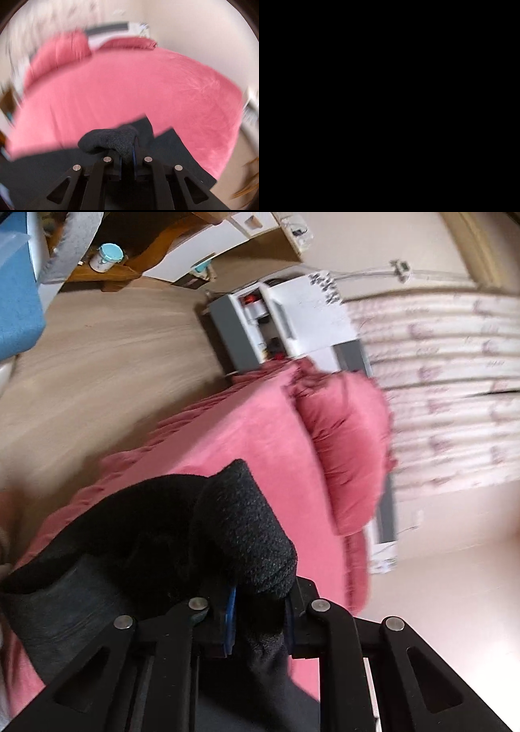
What's the camera depth reading for the pink bed located at (x=129, y=90)? Measure in cm. About 40.5 cm.
Calculate the distance from the pink bed located at (x=129, y=90) to pixel (x=135, y=84). Measure in cm. Roughly 5.2 cm.
In this picture, how far from the camera is pixel (x=54, y=70)? Measure in cm. Close to 69.2 cm.
